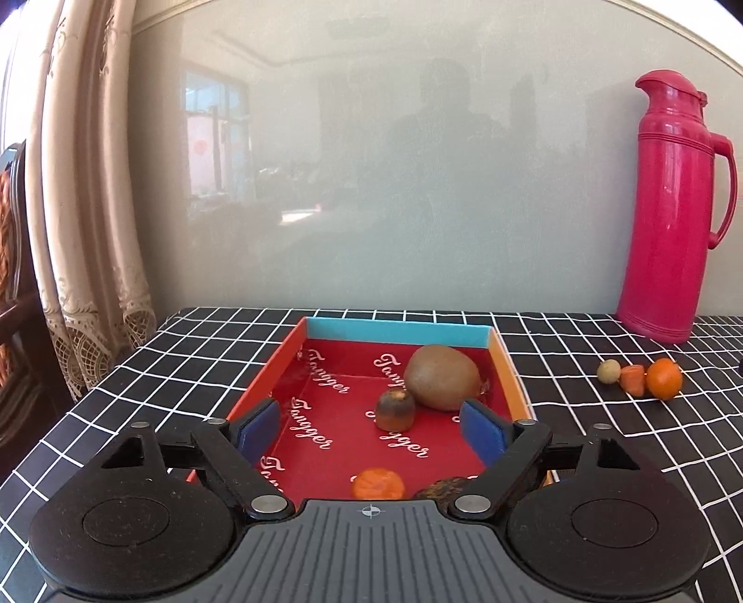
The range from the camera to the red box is 227 mm.
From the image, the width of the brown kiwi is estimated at 63 mm.
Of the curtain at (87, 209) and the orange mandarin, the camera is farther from the curtain.
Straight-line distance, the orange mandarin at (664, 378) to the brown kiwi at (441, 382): 232 mm.
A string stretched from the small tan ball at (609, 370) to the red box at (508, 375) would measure 151 mm.
